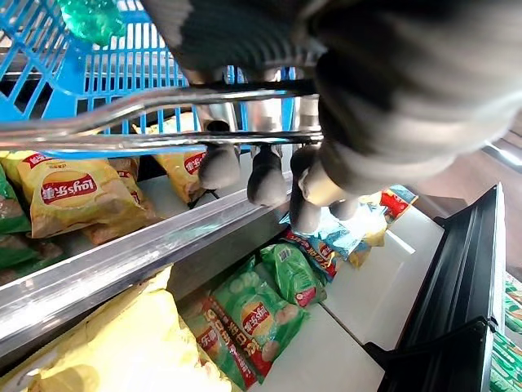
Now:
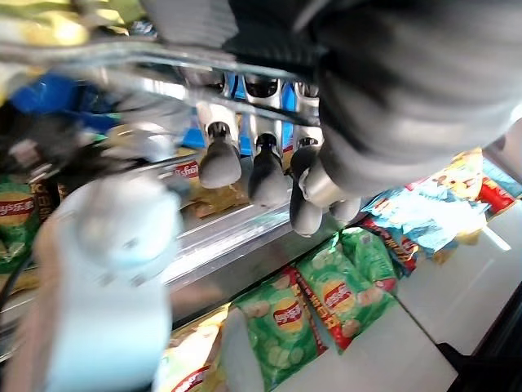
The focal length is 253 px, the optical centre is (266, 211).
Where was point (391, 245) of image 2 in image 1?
[312, 254]
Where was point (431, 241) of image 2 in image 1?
[344, 244]
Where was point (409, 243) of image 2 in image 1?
[327, 250]
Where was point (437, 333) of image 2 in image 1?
[362, 334]
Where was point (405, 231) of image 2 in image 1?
[322, 238]
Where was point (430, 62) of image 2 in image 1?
on the gripper
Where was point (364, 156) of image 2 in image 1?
on the gripper
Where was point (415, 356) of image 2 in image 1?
[344, 362]
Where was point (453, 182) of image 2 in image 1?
hidden
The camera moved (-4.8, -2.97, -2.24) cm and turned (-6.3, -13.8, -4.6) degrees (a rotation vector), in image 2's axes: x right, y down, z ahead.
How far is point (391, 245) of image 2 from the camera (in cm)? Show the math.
Same point in image 1: (312, 254)
Lens distortion: small
Without the rotation = (312, 254) rotated by (6.3, 13.8, 4.6) degrees = (375, 234)
Disparity in x = 375 − 391 = -16 px
Pixels from centre = 375 − 266 = 109 px
Depth = (focal length × move right − pixels from centre × move ahead) ÷ disparity = (253 × (-4.8) − 109 × (-2.24)) ÷ (-16) = (-1214.4 − (-244.16)) ÷ (-16) = -970.24 ÷ (-16) = 60.6 cm
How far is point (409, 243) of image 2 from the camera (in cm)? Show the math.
Same point in image 1: (327, 250)
Lens distortion: small
Without the rotation = (327, 250) rotated by (6.3, 13.8, 4.6) degrees = (393, 232)
Disparity in x = 393 − 409 = -16 px
Pixels from centre = 393 − 266 = 127 px
Depth = (focal length × move right − pixels from centre × move ahead) ÷ disparity = (253 × (-4.8) − 127 × (-2.24)) ÷ (-16) = (-1214.4 − (-284.48)) ÷ (-16) = -929.92 ÷ (-16) = 58.1 cm
